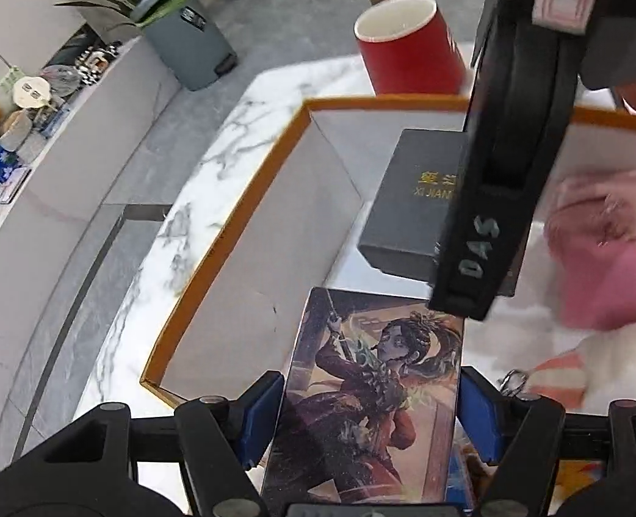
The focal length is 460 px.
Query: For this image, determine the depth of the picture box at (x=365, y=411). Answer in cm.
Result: 11.9 cm
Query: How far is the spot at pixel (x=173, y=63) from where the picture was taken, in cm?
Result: 138.8 cm
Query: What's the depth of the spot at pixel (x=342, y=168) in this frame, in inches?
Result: 12.1 in
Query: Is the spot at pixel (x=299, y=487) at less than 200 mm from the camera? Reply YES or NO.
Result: YES
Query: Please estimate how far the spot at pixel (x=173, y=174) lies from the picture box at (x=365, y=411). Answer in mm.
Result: 1233 mm
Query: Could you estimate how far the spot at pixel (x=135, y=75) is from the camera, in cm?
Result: 140.9 cm
